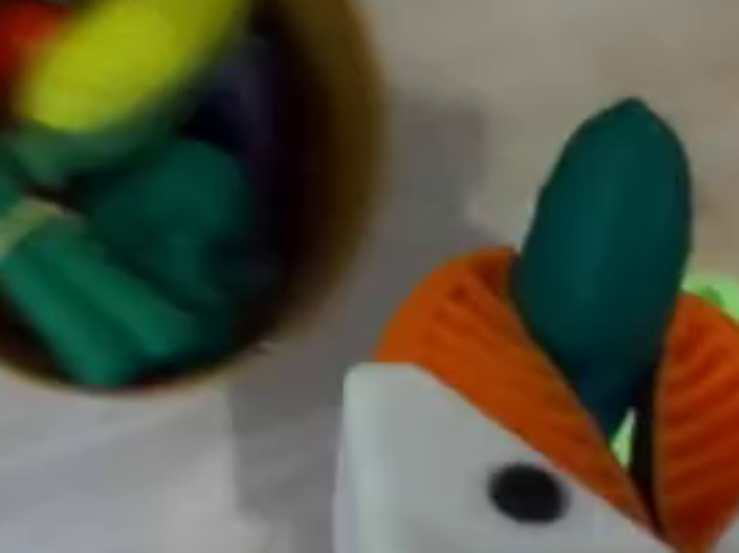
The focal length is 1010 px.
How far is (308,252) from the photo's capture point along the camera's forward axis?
0.315m

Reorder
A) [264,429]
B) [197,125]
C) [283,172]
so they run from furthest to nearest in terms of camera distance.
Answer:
[264,429]
[283,172]
[197,125]

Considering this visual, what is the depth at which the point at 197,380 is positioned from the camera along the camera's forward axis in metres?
0.259

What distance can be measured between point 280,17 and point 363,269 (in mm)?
98

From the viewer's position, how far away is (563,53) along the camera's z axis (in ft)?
1.209

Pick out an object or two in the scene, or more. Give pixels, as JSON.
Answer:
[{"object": "vegetable", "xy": [604, 247]}]

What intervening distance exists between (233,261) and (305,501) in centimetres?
11.1

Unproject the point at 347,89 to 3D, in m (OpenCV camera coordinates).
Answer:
(-0.006, -0.053, 0.283)

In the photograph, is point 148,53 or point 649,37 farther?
point 649,37

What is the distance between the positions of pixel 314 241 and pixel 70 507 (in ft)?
0.415

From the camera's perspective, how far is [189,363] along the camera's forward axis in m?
0.264

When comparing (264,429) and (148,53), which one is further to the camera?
(264,429)

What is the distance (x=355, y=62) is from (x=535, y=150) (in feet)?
0.381

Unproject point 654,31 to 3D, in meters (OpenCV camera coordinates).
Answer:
(0.104, -0.090, 0.374)

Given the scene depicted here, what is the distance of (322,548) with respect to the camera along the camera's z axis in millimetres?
354

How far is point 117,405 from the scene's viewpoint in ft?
1.125

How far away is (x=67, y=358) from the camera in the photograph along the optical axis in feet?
0.792

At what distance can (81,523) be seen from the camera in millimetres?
341
